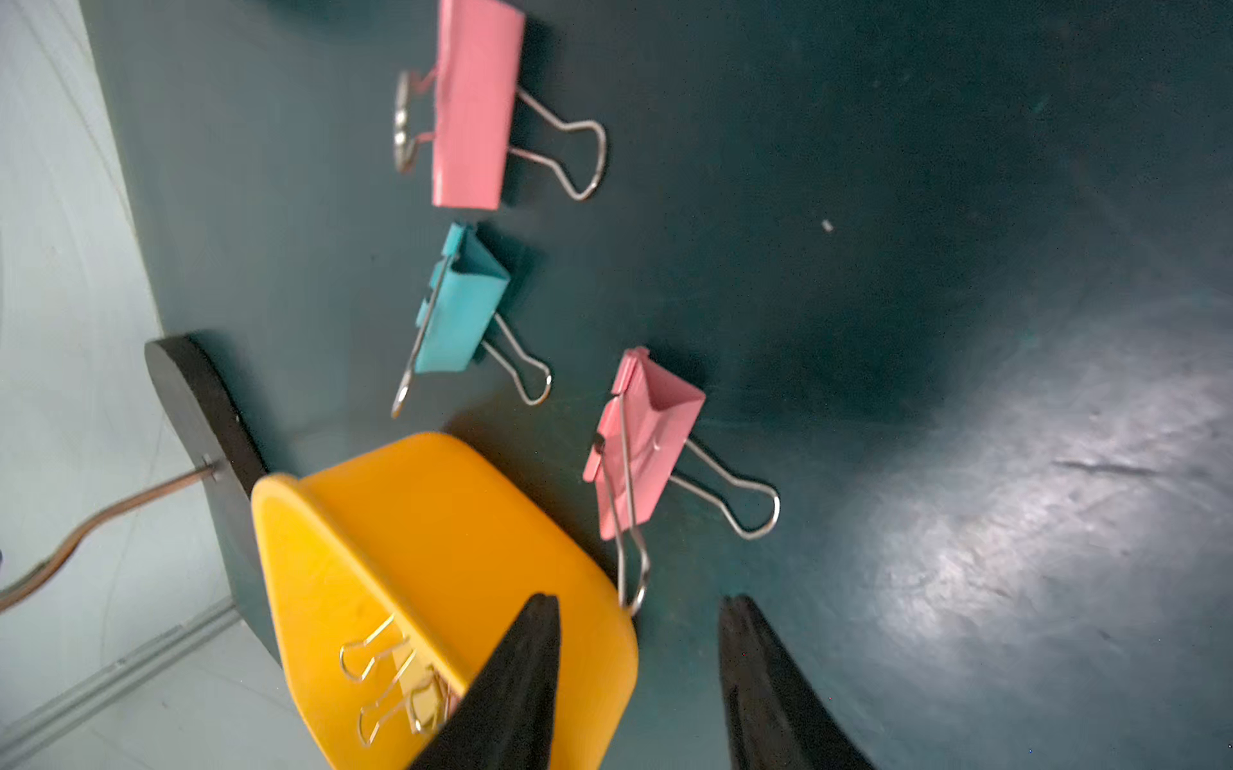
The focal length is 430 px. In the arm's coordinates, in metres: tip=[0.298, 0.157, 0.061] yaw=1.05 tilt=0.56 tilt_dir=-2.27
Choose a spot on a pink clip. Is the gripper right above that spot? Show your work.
Pink clip: pixel (641, 439)
Going straight down, the gripper lands at: (630, 622)
Gap right in the picture ≈ -0.018 m, after correcting for the viewing angle (in raw pixels, the point is right of the landing spot)
Gap up in the picture ≈ 0.022 m
Picture right, in the arm's axes = (cos(yaw), sin(yaw)) = (cos(1.05), sin(1.05)) = (0.498, 0.867)
Picture up, in the arm's axes = (-sin(yaw), cos(yaw)) = (-0.867, 0.498)
Move = gap right × picture right + gap up × picture up = -0.018 × (0.498, 0.867) + 0.022 × (-0.867, 0.498) = (-0.028, -0.005) m
Goal = tip + move = (0.298, 0.157) + (-0.028, -0.005) = (0.270, 0.152) m
Distance to move = √((-0.028)² + (-0.005)²) = 0.028 m
Lined up (within 0.02 m)? 0.028 ≥ 0.02, so no
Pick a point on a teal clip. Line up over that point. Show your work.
Teal clip: pixel (461, 313)
Going straight down, the gripper lands at: (630, 622)
Gap right in the picture ≈ -0.092 m
Gap up in the picture ≈ 0.046 m
Picture right, in the arm's axes = (cos(yaw), sin(yaw)) = (cos(1.05), sin(1.05)) = (0.498, 0.867)
Picture up, in the arm's axes = (-sin(yaw), cos(yaw)) = (-0.867, 0.498)
Move = gap right × picture right + gap up × picture up = -0.092 × (0.498, 0.867) + 0.046 × (-0.867, 0.498) = (-0.086, -0.057) m
Goal = tip + move = (0.298, 0.157) + (-0.086, -0.057) = (0.212, 0.100) m
Distance to move = √((-0.086)² + (-0.057)²) = 0.103 m
Lined up before the move (within 0.02 m)? 0.103 ≥ 0.02, so no
